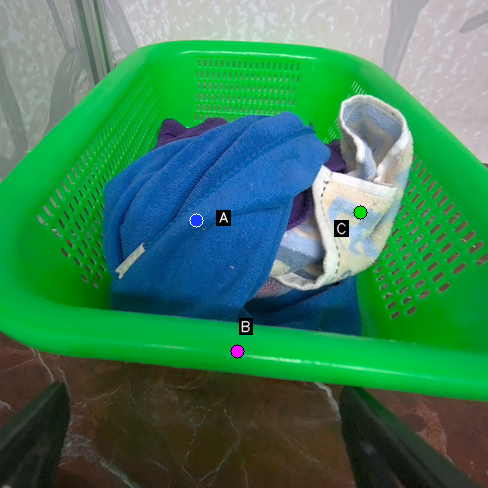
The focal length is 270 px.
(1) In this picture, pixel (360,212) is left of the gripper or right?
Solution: From what I can see, right.
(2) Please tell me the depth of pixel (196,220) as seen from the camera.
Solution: About 143 mm.
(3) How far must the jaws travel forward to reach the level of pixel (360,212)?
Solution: Pixel (360,212) is 110 mm ahead.
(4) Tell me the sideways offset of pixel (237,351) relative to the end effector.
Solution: From here, 11 mm to the right.
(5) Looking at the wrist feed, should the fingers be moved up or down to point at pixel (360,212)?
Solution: In the picture, up.
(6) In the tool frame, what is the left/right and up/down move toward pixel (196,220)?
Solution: That's 3 mm to the left and 33 mm up.
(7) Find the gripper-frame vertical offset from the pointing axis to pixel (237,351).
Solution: Looks like 19 mm up.
